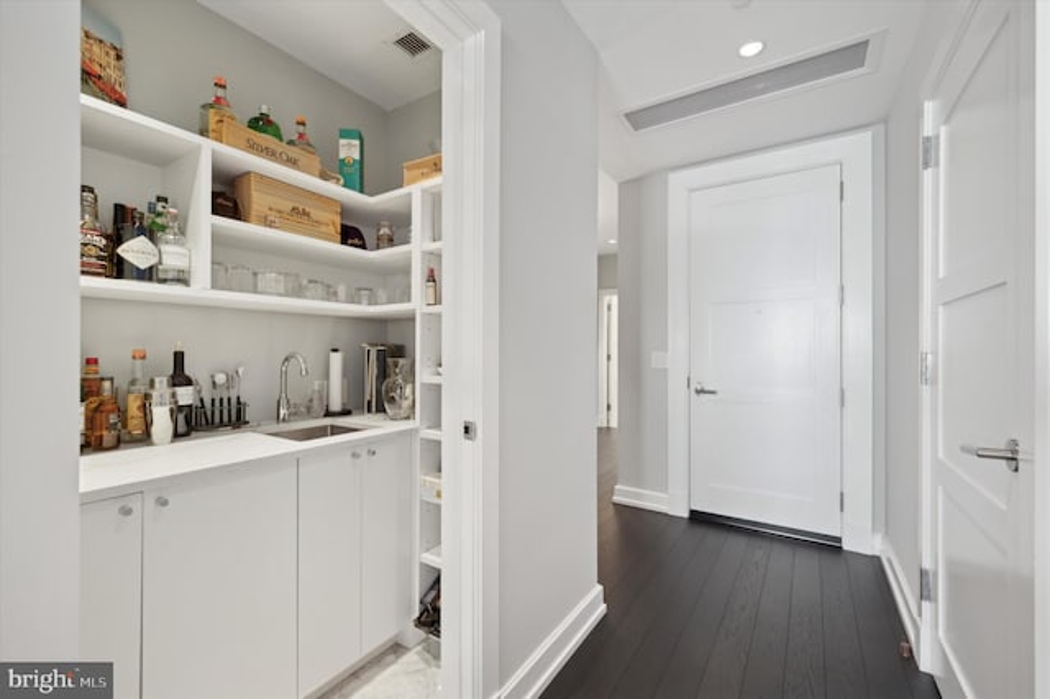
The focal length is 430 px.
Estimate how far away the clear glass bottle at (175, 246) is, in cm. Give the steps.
Edges: (173, 208), (173, 283)
Actual span ≈ 25.9 cm
Span in pixels = 283 - 208 = 75 px
Distance from the camera = focal length × actual span / span in pixels = 430 × 25.9 / 75 = 148.5 cm
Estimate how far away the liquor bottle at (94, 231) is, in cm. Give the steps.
Edges: (92, 186), (92, 275)
Actual span ≈ 27.9 cm
Span in pixels = 275 - 186 = 89 px
Distance from the camera = focal length × actual span / span in pixels = 430 × 27.9 / 89 = 134.8 cm
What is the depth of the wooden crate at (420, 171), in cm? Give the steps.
Edges: (402, 175), (441, 163)
Actual span ≈ 18.5 cm
Span in pixels = √((441 - 402)² + (175 - 163)²) = 41 px
Distance from the camera = focal length × actual span / span in pixels = 430 × 18.5 / 41 = 194.0 cm
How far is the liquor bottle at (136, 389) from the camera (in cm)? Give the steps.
Edges: (137, 348), (135, 441)
Actual span ≈ 32.2 cm
Span in pixels = √((137 - 135)² + (441 - 348)²) = 93 px
Distance from the camera = focal length × actual span / span in pixels = 430 × 32.2 / 93 = 148.9 cm
